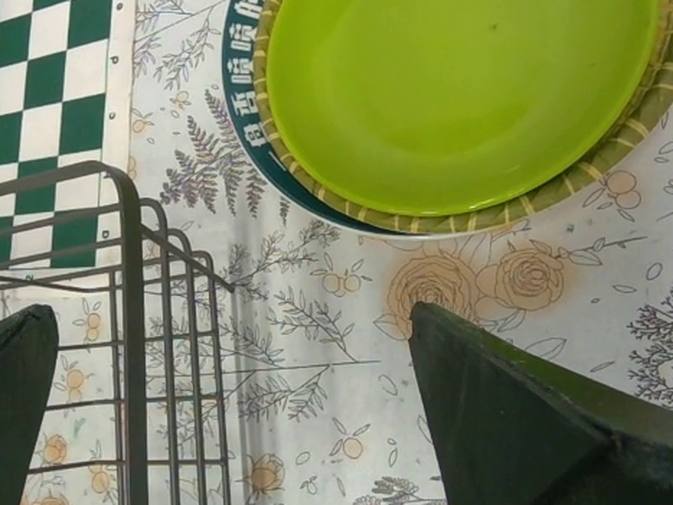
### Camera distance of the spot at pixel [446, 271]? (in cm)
Measured from the camera, the spot at pixel [446, 271] is 29.0 cm away.

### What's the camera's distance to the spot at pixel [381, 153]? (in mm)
The depth of the spot at pixel [381, 153] is 260 mm.

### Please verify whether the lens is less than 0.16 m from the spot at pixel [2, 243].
No.

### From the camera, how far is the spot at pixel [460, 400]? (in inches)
The depth of the spot at pixel [460, 400] is 4.8 in.

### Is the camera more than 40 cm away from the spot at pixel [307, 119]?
No.

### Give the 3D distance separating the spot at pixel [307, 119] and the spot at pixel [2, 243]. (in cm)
The actual distance between the spot at pixel [307, 119] and the spot at pixel [2, 243] is close to 24.4 cm.

